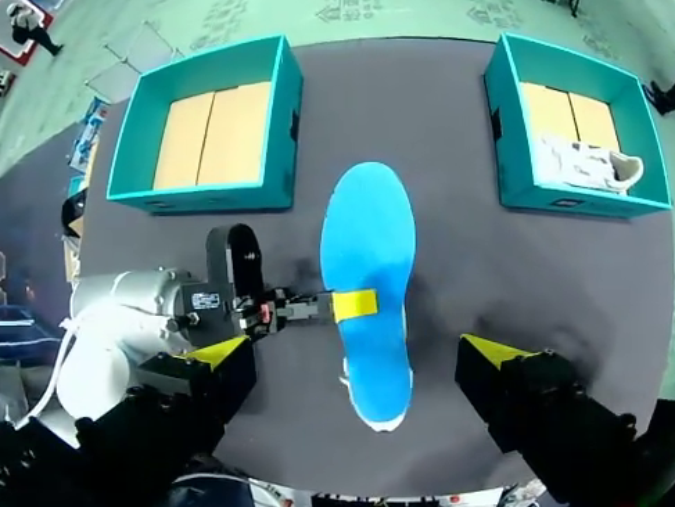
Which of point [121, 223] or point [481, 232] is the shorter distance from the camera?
Between point [481, 232] and point [121, 223], the nearer to the camera turns out to be point [481, 232].

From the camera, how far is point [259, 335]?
Relative to the camera, point [259, 335] sits at a depth of 25.2 centimeters.

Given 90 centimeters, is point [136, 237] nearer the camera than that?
Yes.

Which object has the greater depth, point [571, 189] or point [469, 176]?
Between point [571, 189] and point [469, 176], the greater distance from the camera belongs to point [469, 176].

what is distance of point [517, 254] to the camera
Point [517, 254] sits 45.9 centimeters from the camera.

